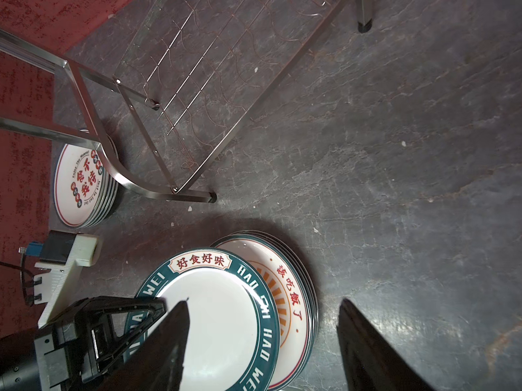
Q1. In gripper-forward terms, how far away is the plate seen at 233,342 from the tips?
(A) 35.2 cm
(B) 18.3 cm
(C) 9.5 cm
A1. C

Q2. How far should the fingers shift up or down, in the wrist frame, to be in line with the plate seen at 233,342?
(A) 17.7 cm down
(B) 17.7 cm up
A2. A

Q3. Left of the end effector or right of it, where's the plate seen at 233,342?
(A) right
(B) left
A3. B

